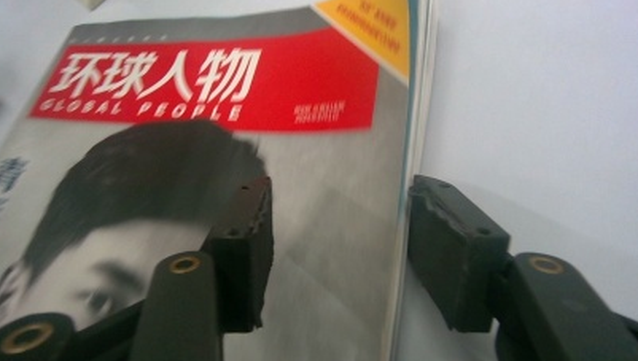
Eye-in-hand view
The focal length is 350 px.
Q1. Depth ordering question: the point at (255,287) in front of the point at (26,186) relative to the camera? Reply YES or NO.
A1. YES

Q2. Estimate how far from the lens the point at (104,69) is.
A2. ~7.2 inches

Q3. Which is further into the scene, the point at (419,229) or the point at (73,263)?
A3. the point at (73,263)

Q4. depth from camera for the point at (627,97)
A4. ~4.4 inches

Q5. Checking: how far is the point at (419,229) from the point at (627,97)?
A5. ~3.4 inches

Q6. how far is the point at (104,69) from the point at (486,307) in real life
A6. ~8.1 inches

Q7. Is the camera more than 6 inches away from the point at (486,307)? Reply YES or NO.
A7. NO

